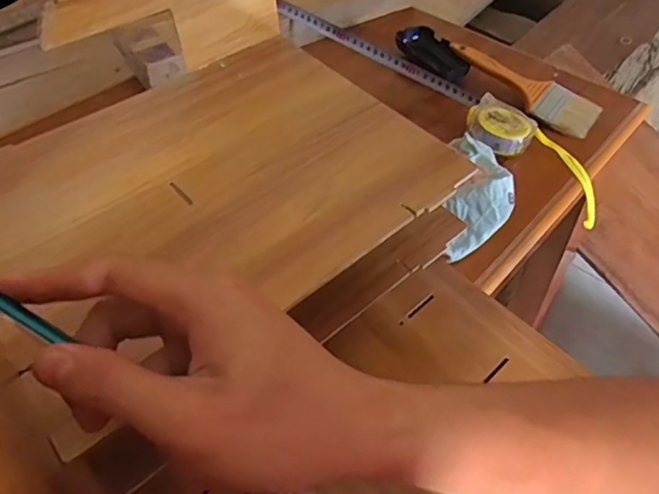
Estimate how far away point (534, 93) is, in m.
0.632
